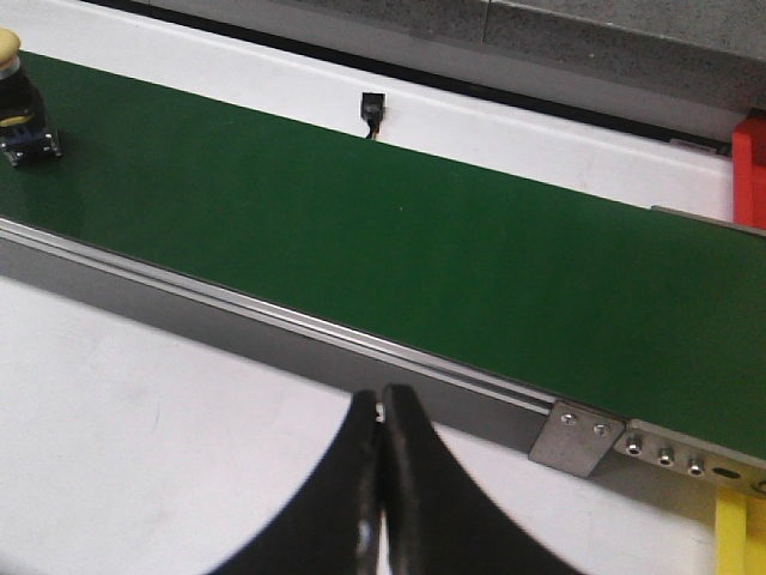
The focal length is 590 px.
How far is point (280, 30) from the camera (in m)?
0.59
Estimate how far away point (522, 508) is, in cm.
32.0
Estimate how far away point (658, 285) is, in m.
0.33
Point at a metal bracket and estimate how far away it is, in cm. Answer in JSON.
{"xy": [578, 434], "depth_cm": 29.6}
